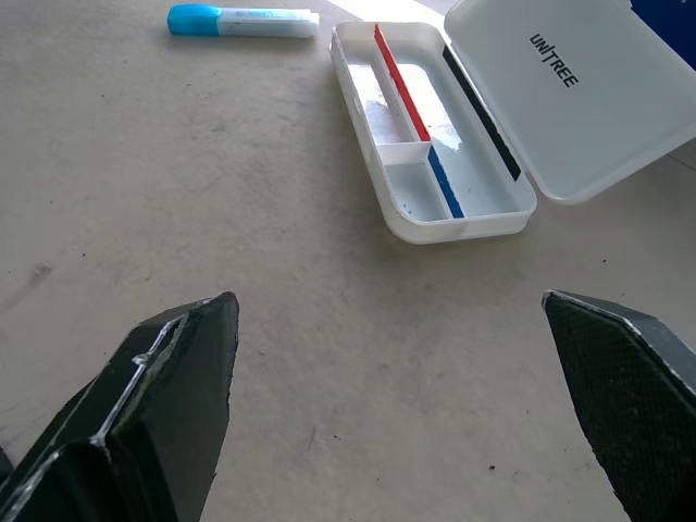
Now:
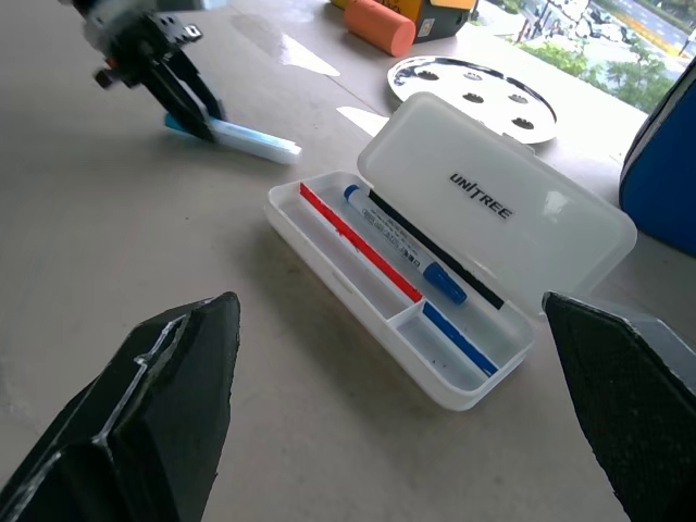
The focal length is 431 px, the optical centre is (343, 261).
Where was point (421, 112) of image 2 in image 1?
out of view
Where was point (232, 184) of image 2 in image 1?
[145, 60]
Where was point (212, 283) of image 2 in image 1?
[133, 155]
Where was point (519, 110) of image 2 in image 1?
out of view
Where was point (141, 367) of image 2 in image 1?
on the gripper
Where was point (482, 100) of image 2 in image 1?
out of view
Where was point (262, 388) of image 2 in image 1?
[189, 238]
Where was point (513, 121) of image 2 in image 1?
out of view
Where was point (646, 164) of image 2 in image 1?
out of view
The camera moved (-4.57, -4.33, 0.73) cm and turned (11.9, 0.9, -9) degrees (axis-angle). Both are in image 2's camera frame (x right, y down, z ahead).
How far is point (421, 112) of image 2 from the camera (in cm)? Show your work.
Match in image 1: out of view, so can't triangulate
Depth ~ 31.0 cm
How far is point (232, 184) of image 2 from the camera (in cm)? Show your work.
Match in image 1: (145, 60)
Lens distortion: small
With the camera's turn undone = (145, 60) rotated by (-11.9, -0.9, 9) degrees = (177, 133)
Shift in x = 177 - 232 = -55 px
Pixels from centre = 177 - 343 = -166 px
Depth = (focal length * move right - pixels from centre * move ahead) / shift = (431 * (-4.57) - (-166) * 0.73) / (-55) = (-1969.67 - (-121.18)) / (-55) = -1848.49 / (-55) = 33.6 cm
